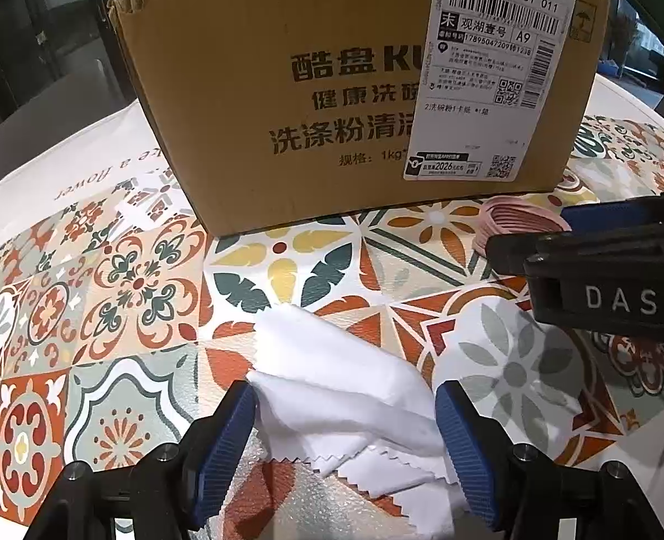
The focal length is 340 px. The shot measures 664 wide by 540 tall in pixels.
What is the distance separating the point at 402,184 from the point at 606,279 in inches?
5.11

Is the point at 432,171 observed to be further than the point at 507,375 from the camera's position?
Yes

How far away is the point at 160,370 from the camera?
0.469 ft

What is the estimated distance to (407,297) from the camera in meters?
0.153

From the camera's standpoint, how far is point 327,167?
16.3 cm

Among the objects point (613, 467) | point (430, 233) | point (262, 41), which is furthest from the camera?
point (430, 233)

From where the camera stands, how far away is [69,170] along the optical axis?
0.333 metres

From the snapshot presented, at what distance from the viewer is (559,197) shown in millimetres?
190

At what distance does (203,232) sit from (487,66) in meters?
0.182

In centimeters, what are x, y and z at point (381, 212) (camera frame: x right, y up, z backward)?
(2.8, 3.3, -19.1)

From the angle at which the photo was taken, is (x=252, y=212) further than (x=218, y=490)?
Yes

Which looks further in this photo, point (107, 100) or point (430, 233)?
point (107, 100)

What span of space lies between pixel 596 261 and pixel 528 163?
0.138 m

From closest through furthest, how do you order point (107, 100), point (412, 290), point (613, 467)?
point (613, 467)
point (412, 290)
point (107, 100)

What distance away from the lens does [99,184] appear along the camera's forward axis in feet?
0.913

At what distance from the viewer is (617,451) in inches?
3.55

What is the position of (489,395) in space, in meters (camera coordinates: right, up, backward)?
(0.063, -0.049, -0.119)

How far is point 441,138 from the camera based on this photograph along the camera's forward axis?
0.155 m

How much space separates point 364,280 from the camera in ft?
0.532

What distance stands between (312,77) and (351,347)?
0.369ft

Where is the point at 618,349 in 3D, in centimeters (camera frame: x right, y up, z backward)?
(14.0, -3.6, -11.9)

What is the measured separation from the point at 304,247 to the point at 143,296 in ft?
0.319

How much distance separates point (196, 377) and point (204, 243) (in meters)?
0.086
